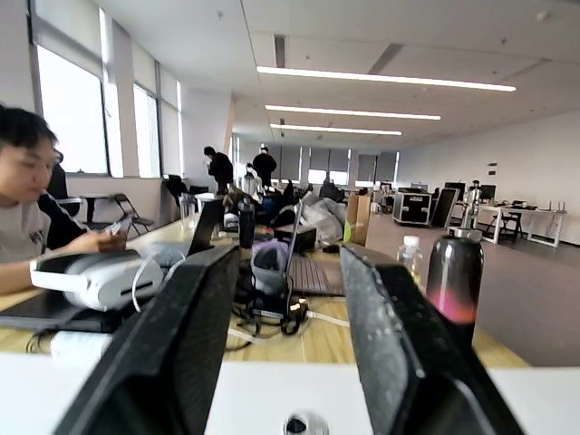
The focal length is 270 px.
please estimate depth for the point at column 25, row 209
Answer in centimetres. 87.6
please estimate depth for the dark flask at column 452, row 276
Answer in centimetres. 52.0
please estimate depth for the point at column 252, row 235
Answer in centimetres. 126.3
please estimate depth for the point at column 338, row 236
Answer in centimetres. 149.9
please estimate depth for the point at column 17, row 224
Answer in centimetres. 85.1
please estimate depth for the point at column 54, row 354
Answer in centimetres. 44.6
